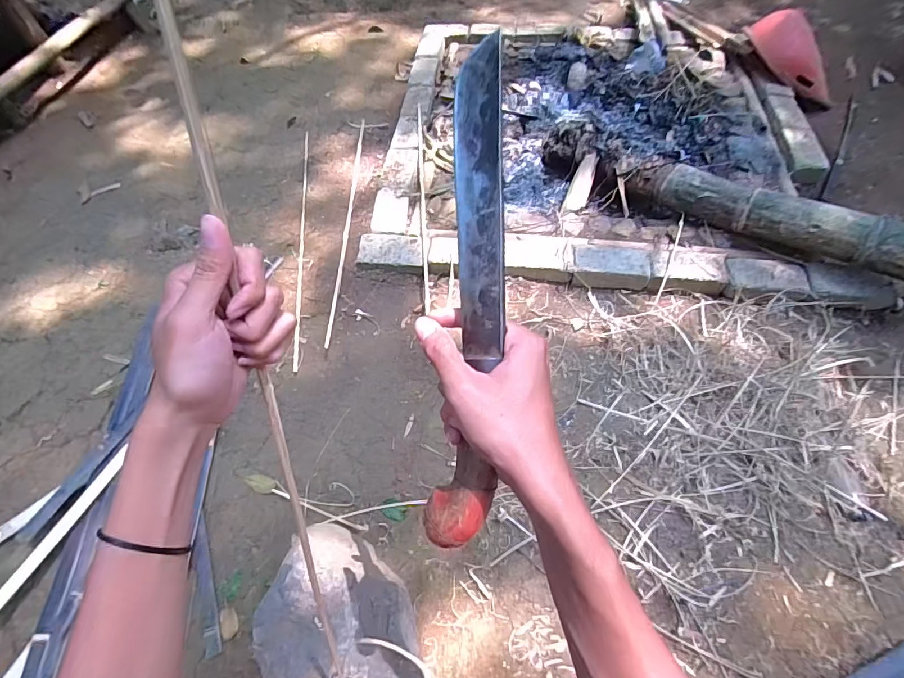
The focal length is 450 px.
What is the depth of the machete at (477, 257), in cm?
30.7
